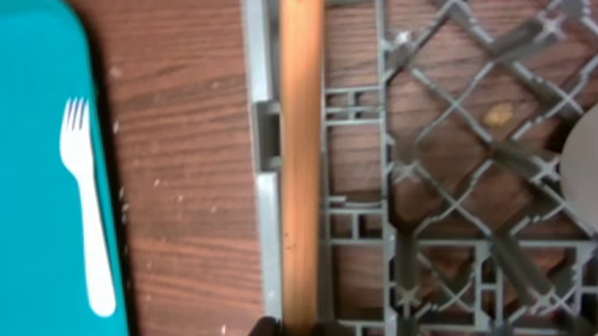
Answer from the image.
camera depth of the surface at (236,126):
29.2 cm
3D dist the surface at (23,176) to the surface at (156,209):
11.4 cm
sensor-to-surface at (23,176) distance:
33.4 cm
